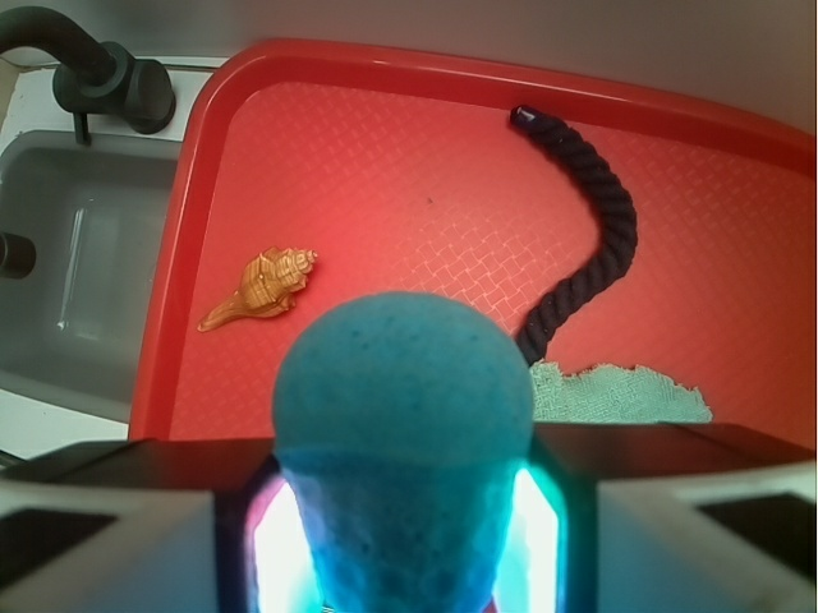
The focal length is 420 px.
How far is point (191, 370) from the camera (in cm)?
24.9
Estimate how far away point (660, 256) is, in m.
0.23
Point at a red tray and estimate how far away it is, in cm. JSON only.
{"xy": [376, 158], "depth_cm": 24.4}
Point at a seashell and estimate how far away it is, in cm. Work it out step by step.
Pixel: (274, 275)
Opposite edges: (242, 279), (282, 312)
Span in pixels = √((282 − 242)² + (312 − 279)²) = 52 px
Physical span ≈ 2.8 cm
Distance from the camera = focal length × physical span / span in pixels = 420 × 2.8 / 52 = 22.6 cm
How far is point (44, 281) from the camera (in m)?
0.28
